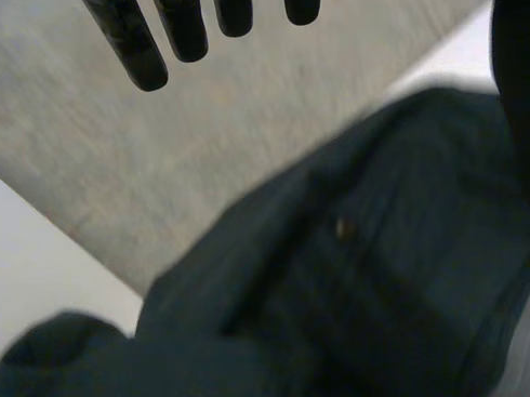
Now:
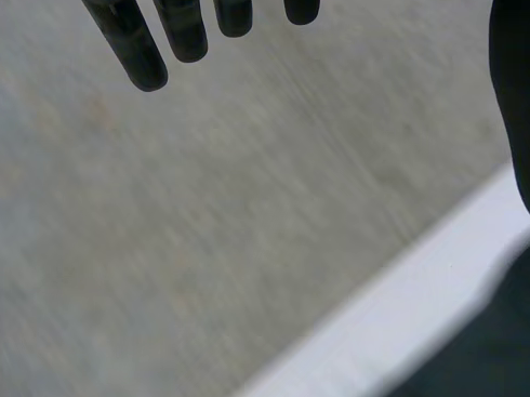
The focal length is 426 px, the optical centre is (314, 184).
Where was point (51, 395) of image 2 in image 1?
[100, 185]
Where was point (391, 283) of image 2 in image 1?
[430, 70]
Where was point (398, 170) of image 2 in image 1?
out of view
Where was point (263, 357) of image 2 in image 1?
[303, 150]
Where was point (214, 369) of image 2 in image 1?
[257, 161]
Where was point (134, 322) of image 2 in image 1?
[174, 113]
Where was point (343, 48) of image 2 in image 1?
out of view
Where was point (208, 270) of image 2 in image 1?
[244, 59]
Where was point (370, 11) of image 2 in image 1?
out of view
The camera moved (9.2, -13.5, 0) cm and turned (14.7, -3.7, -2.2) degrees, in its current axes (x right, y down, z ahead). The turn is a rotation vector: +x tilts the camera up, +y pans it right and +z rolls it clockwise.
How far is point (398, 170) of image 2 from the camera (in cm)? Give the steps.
Same point in image 1: out of view, so can't triangulate
Depth by eye ≈ 64.2 cm
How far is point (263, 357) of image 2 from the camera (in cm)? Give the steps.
Same point in image 1: (303, 150)
Lens distortion: small
With the camera's turn undone = (303, 150) rotated by (-14.7, 3.7, 2.2) degrees = (330, 260)
Disparity in y = 260 - 357 = -97 px
Pixels from centre = 260 - 184 = 76 px
Depth = (focal length · move down - pixels from centre · move ahead) / disparity = (426 · (-13.5) - 76 · 0) / (-97) = (-5751 - 0) / (-97) = -5751 / (-97) = 59.3 cm
